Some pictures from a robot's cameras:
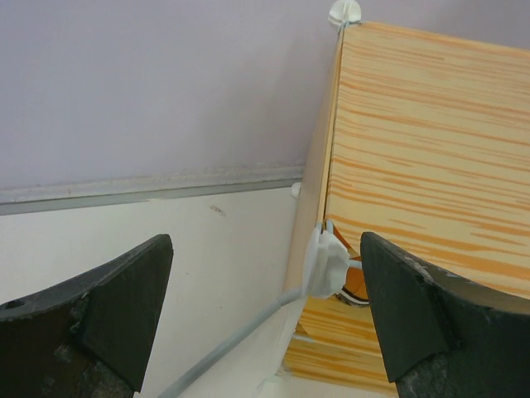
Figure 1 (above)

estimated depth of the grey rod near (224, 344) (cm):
42.3
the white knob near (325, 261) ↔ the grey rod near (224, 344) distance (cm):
32.5
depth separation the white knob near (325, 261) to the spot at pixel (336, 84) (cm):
11.9
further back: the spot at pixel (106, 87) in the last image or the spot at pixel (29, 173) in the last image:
spot at pixel (29, 173) in the last image
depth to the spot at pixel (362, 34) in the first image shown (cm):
32.6
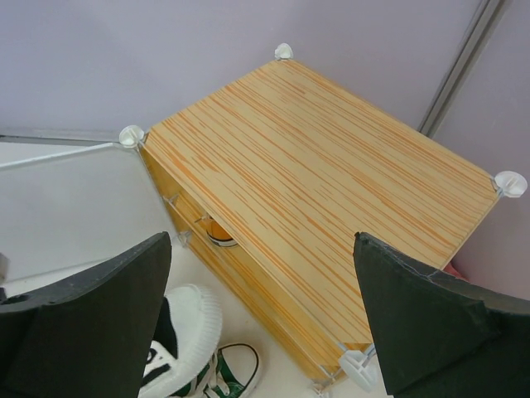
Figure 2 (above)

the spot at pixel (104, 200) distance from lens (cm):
50.9
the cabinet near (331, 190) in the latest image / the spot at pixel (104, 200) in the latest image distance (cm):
35.4
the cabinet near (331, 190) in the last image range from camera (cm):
39.7
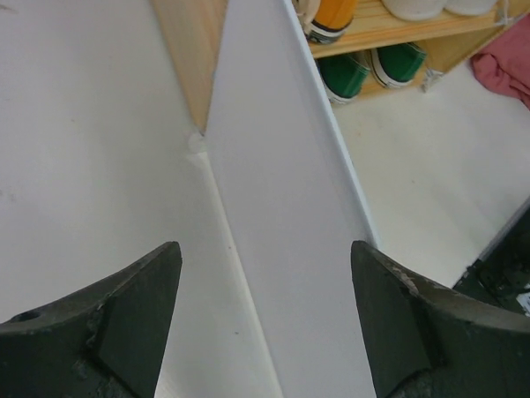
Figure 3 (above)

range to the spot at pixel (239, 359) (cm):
40.7
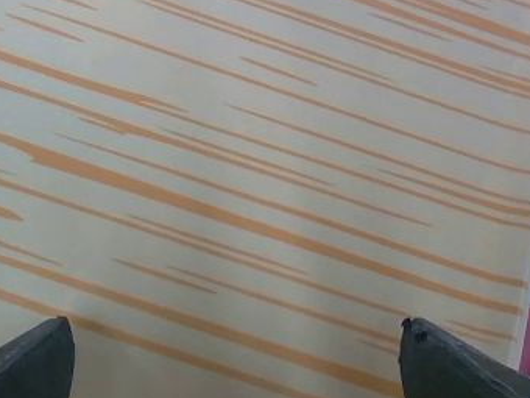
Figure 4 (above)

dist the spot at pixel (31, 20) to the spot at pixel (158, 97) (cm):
4.5
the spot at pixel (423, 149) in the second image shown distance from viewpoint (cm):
43.3
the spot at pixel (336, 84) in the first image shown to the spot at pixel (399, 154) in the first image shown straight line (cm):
9.0
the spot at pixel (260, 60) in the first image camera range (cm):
45.1
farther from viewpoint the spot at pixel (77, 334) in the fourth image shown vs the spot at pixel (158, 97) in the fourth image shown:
spot at pixel (158, 97) in the fourth image shown
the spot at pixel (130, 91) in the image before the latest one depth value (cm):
44.3
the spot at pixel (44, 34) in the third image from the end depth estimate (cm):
67.2
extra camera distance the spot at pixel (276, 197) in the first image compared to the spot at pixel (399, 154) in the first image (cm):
37.0
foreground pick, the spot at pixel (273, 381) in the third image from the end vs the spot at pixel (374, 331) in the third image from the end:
spot at pixel (374, 331) in the third image from the end
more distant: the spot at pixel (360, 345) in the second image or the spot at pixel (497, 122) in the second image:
spot at pixel (497, 122) in the second image
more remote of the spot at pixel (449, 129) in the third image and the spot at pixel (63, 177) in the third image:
spot at pixel (449, 129) in the third image
